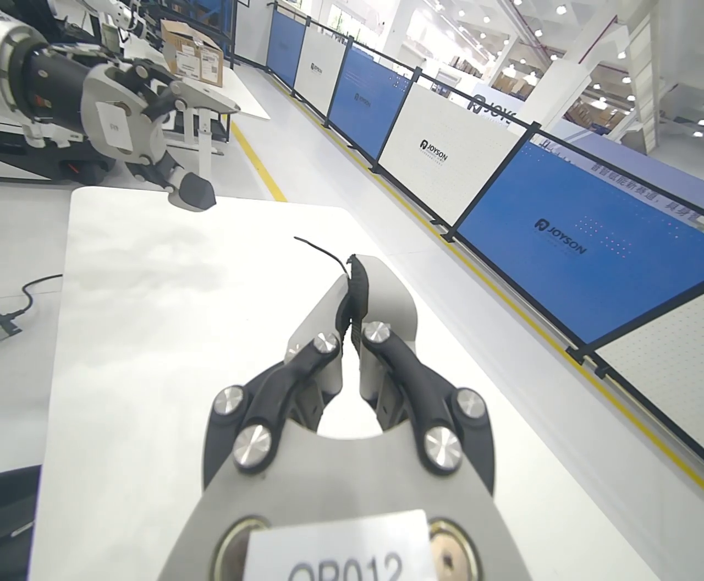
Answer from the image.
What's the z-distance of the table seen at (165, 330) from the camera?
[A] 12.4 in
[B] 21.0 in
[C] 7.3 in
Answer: A
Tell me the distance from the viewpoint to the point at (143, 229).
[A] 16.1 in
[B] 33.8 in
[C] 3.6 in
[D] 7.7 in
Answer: A
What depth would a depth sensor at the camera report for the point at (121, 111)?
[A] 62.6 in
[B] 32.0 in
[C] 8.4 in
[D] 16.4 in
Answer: C
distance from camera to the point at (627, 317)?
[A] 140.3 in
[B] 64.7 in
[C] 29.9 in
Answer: B
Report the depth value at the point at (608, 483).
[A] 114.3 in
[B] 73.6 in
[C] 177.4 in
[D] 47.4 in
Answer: D
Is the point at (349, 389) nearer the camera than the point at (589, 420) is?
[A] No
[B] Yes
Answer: B
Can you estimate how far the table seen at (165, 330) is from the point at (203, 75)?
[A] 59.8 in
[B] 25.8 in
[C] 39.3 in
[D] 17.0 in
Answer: A
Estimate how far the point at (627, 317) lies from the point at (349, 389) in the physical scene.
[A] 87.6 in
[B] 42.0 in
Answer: A
